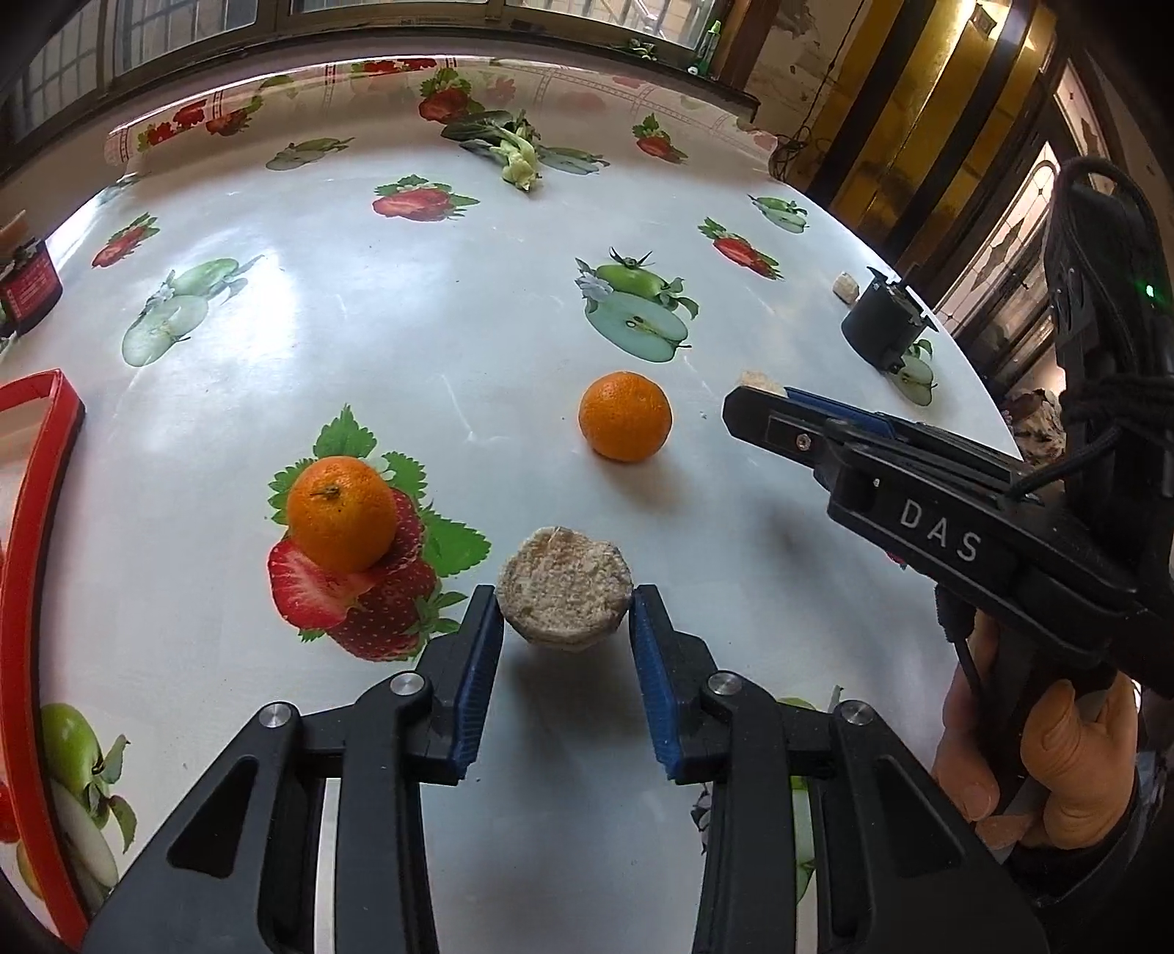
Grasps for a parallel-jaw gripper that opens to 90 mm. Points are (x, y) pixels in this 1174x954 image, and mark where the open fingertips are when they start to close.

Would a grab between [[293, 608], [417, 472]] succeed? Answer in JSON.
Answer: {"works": true}

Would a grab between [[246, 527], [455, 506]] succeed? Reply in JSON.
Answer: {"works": true}

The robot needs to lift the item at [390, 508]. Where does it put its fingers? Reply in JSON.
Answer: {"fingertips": [[271, 565], [423, 492]]}

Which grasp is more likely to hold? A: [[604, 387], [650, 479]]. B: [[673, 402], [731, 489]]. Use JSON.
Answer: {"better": "A", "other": "misses"}

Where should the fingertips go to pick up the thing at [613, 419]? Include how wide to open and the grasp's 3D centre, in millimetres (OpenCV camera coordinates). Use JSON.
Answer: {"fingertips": [[588, 382], [616, 489]], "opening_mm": 52, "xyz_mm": [15, -20, 177]}

